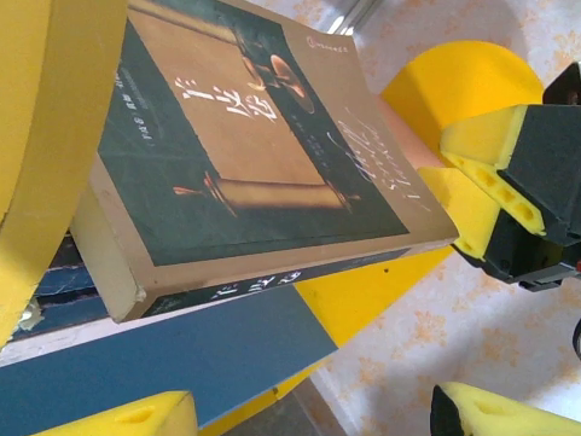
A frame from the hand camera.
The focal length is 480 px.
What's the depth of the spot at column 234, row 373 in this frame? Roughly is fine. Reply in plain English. From the viewpoint of this photo, the spot at column 234, row 373 is 20 inches away.
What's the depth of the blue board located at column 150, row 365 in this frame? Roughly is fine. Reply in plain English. From the viewpoint of this photo, the blue board located at column 150, row 365 is 17 inches away.
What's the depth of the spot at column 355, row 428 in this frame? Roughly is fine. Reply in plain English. From the viewpoint of this photo, the spot at column 355, row 428 is 29 inches away.
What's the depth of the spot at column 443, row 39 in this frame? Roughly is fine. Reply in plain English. From the viewpoint of this photo, the spot at column 443, row 39 is 25 inches away.
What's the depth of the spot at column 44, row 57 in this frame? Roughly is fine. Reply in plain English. From the viewpoint of this photo, the spot at column 44, row 57 is 3 inches away.
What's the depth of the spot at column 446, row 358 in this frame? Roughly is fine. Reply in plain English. From the viewpoint of this photo, the spot at column 446, row 358 is 26 inches away.
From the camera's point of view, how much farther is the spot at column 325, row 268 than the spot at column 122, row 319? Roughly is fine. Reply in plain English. The depth gap between the spot at column 122, row 319 and the farther spot at column 325, row 268 is 2 inches.
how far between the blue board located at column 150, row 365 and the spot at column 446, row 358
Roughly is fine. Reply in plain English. The distance separating the blue board located at column 150, row 365 and the spot at column 446, row 358 is roughly 16 inches.
